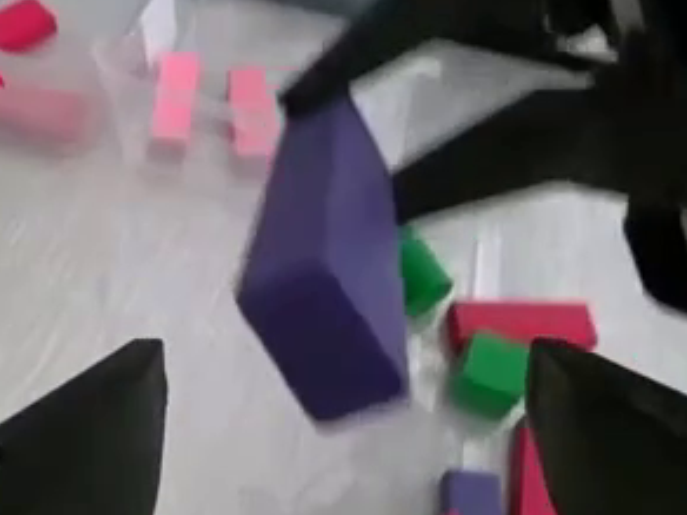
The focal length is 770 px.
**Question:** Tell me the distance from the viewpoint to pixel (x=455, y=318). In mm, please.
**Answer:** around 417 mm

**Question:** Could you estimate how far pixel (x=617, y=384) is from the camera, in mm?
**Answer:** around 93 mm

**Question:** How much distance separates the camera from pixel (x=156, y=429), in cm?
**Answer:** around 10.2 cm

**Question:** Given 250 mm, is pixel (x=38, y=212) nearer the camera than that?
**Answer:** no

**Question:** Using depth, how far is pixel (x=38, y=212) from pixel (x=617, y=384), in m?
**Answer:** around 0.391 m

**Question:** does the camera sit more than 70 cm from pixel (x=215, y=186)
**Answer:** no

